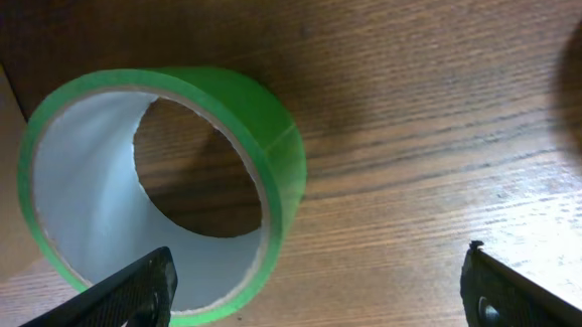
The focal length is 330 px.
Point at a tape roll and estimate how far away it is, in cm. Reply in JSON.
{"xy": [97, 222], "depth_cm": 12.7}
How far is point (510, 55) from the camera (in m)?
0.13
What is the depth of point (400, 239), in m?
0.15
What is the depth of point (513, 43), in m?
0.12
